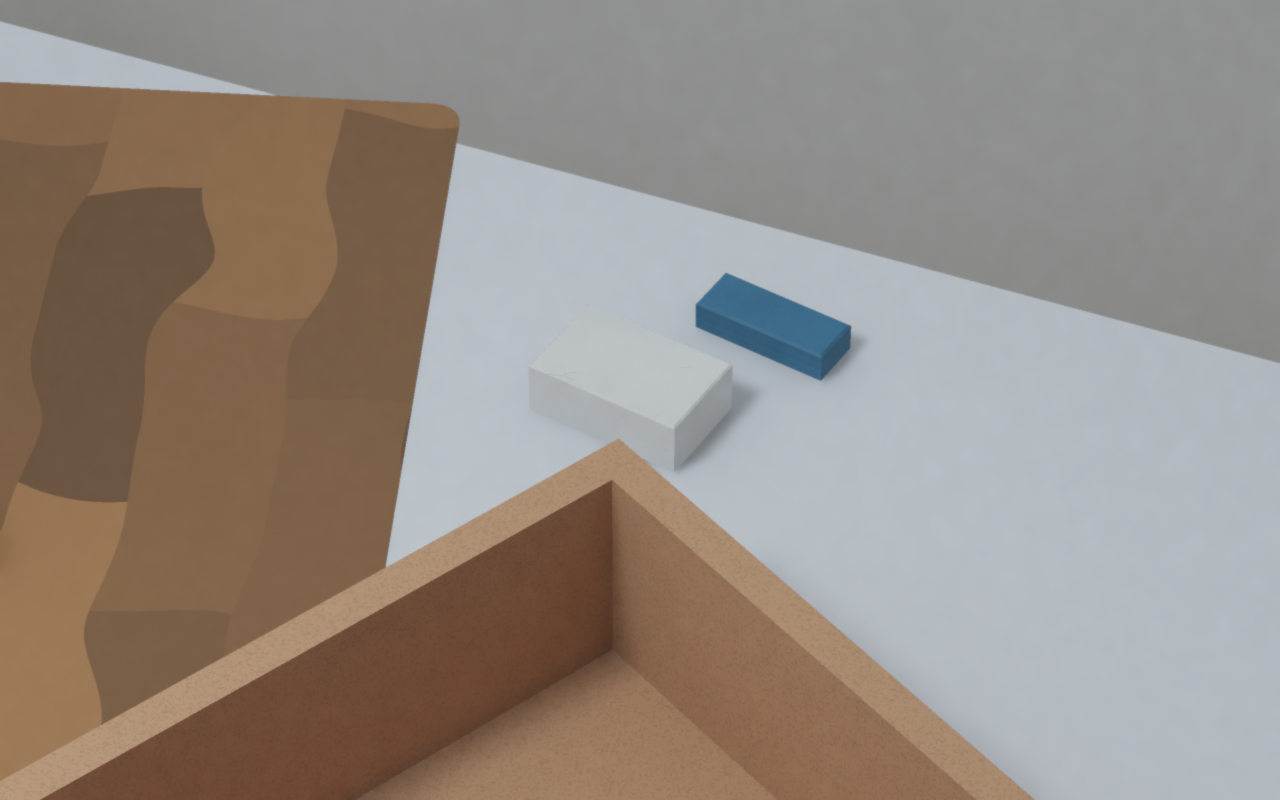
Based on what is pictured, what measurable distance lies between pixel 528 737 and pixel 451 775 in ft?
0.088

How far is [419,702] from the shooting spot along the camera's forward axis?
1.244 meters

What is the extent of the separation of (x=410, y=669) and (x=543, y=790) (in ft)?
0.186

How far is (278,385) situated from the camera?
4.536 ft

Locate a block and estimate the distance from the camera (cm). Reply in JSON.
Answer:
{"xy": [773, 326], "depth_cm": 138.7}

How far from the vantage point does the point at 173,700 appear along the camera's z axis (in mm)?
1181

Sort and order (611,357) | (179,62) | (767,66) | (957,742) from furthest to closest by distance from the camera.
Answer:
(179,62)
(767,66)
(611,357)
(957,742)

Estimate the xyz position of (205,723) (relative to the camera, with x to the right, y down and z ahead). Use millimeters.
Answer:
(-120, 90, 1183)

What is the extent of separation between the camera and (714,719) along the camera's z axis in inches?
49.58

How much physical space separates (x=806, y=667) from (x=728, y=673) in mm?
45

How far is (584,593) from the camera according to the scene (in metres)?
1.267

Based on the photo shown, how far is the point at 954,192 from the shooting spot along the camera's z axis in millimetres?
1706

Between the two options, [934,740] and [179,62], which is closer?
[934,740]

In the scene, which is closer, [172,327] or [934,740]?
[934,740]

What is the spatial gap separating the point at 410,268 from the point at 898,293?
16.2cm

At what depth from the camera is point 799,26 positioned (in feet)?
5.514

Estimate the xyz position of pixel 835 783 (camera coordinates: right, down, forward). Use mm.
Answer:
(56, 109, 1216)

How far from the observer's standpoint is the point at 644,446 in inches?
53.28
